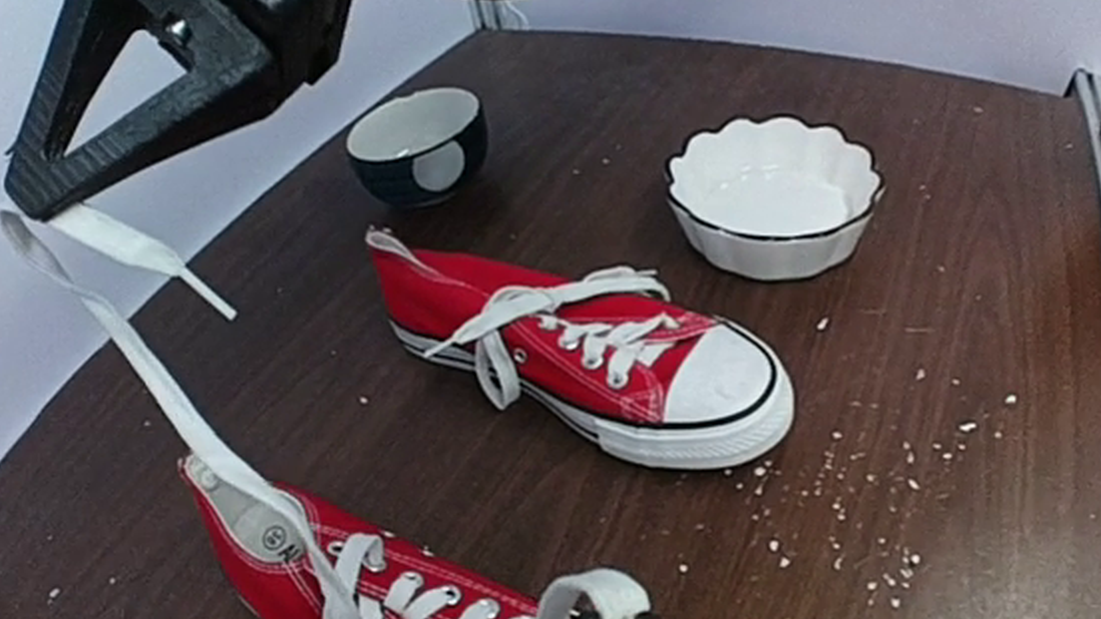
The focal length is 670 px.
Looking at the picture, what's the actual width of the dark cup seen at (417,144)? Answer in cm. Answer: ~10.3 centimeters
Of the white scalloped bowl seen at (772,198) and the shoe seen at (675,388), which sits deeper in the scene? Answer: the white scalloped bowl
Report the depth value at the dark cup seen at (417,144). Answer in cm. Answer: ~49.2 centimeters
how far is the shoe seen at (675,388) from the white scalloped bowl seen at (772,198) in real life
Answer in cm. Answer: ~20.3 centimeters
